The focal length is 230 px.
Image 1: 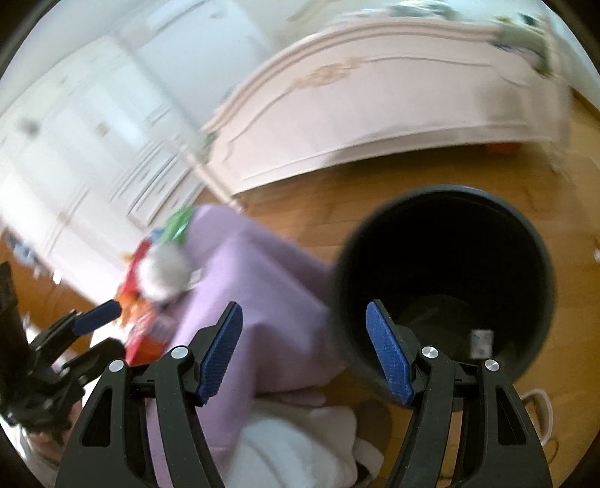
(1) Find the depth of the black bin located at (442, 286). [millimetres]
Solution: 391
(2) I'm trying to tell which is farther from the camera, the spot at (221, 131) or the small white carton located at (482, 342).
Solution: spot at (221, 131)
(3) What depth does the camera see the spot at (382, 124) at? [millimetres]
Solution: 759
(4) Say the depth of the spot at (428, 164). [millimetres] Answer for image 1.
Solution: 904
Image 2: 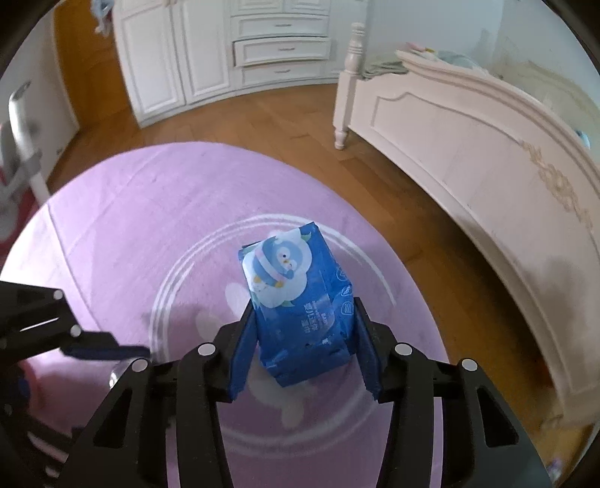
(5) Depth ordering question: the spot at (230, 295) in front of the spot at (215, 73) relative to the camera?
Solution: Yes
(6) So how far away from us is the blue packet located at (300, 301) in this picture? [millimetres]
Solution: 101
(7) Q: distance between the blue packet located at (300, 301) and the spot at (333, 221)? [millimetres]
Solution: 75
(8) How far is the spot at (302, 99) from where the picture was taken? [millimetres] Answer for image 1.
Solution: 767
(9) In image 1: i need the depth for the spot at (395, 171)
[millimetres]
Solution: 988
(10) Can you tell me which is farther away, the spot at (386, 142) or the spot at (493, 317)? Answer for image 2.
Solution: spot at (386, 142)
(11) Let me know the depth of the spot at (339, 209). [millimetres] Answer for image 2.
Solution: 166
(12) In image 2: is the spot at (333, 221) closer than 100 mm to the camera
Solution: No
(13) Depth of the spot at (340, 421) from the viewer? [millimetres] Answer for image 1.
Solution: 358
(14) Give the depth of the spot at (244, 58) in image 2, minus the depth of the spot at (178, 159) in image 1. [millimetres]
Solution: -817
